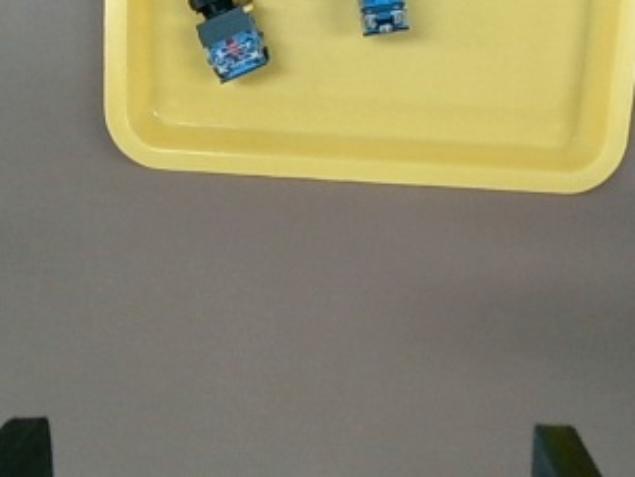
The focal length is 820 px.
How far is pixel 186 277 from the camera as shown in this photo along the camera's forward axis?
57.8cm

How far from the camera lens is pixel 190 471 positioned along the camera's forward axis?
62.4 cm

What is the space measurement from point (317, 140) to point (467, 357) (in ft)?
0.617

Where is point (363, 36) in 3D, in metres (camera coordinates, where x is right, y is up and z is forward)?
(0.030, 0.131, 0.522)

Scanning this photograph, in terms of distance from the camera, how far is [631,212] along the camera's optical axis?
0.547m

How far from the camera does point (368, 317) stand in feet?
1.903

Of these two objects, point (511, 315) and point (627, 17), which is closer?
point (627, 17)

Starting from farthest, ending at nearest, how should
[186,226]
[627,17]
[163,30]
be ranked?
[186,226]
[163,30]
[627,17]

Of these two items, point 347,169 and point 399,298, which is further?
point 399,298

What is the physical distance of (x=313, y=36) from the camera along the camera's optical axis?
1.717 feet

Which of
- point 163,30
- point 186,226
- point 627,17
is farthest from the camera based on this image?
point 186,226

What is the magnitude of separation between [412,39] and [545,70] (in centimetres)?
9.0

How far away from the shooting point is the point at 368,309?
0.578 meters

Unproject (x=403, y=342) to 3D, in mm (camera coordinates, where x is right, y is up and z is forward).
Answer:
(61, -72, 584)

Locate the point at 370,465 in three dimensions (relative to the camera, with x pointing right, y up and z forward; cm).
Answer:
(3.9, -16.3, 61.5)

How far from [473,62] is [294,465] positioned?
12.50 inches

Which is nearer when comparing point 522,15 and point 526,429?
point 522,15

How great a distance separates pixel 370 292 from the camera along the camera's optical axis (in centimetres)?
57.5

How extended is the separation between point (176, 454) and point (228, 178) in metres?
0.212

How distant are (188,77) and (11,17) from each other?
122 millimetres

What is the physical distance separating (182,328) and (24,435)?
44.6cm

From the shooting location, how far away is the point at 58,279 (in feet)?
1.916

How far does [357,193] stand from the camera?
0.553m
